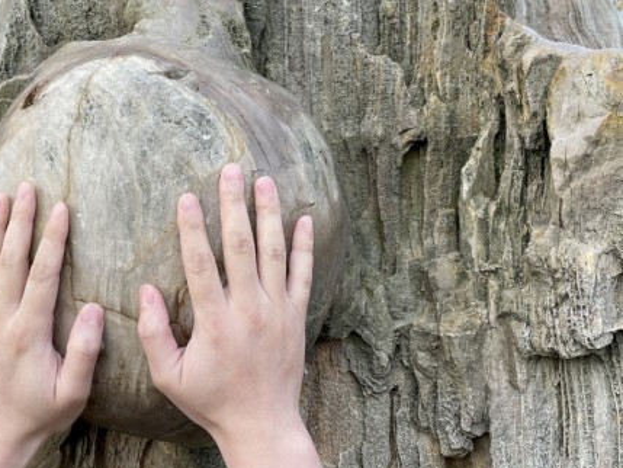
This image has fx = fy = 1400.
<question>Guess how far the rounded stone bulge is from the lens.</question>
<answer>931 mm</answer>
